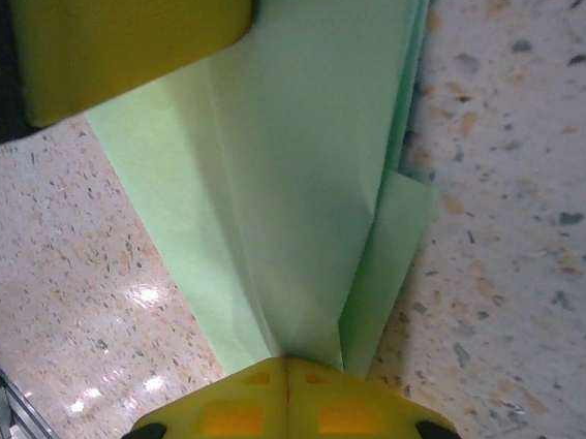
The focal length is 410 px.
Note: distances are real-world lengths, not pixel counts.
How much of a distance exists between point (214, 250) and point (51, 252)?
9.8cm

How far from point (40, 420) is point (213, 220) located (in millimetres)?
251

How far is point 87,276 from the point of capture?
0.142 meters

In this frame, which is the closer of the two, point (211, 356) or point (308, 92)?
point (308, 92)

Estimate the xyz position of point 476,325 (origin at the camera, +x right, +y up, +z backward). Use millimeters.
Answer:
(29, -17, -64)

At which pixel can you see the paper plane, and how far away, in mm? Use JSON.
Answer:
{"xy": [303, 184], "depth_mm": 74}

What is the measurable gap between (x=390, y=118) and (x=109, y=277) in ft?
0.361

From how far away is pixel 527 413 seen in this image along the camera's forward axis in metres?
0.063

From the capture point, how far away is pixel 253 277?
0.088 m

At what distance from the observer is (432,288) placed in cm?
6.6

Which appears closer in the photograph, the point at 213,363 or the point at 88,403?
the point at 213,363

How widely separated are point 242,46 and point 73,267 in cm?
11.6

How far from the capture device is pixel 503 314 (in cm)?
6.1

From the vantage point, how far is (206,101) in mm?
81

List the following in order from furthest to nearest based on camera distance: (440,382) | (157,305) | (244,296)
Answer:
(157,305) → (244,296) → (440,382)

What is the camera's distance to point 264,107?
2.87 inches

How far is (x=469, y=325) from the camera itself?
65 mm

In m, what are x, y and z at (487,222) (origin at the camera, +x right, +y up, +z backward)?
(0.028, 0.000, -0.058)
